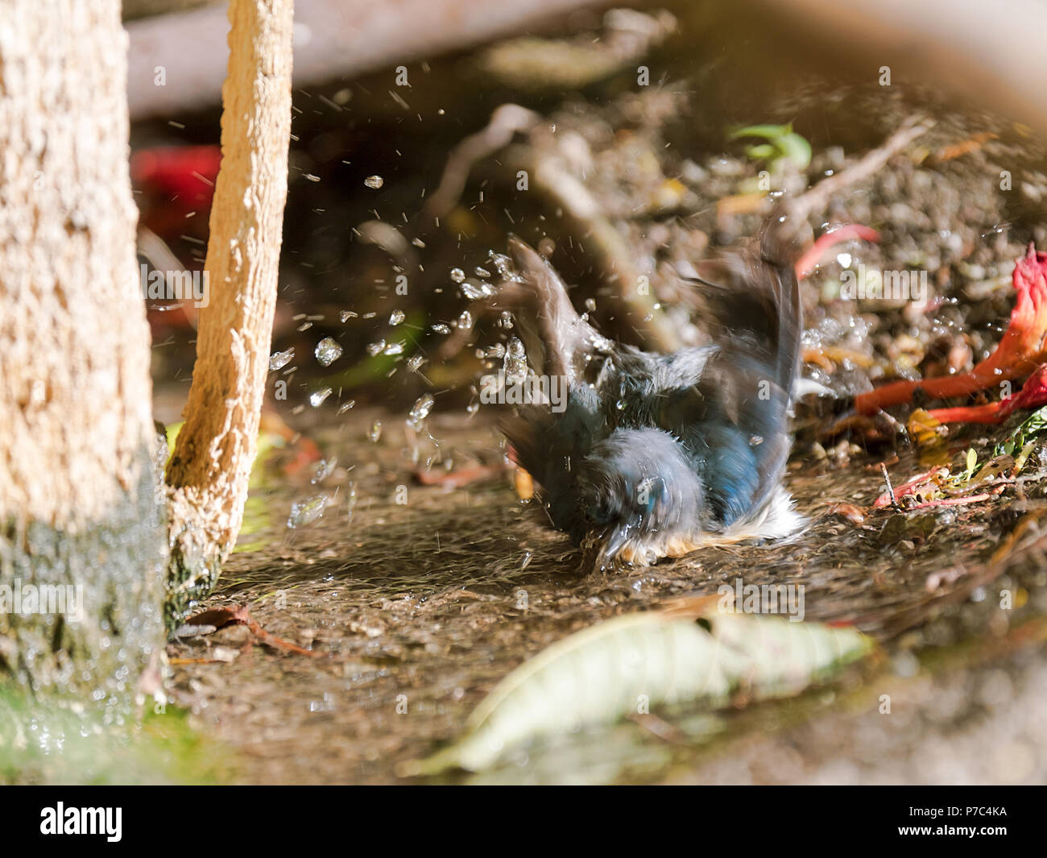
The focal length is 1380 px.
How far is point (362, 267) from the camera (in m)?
0.543
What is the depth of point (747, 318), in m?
0.355
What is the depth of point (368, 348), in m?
0.518
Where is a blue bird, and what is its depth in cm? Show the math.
Pixel: (666, 412)
Endpoints: (562, 528), (807, 226)
Apparent size = √((807 - 562)² + (528 - 226)²) = 389 px
True size ≈ 9.9 cm
Depth = focal length · true size / apparent size = 1380 · 9.9 / 389 = 35.1 cm
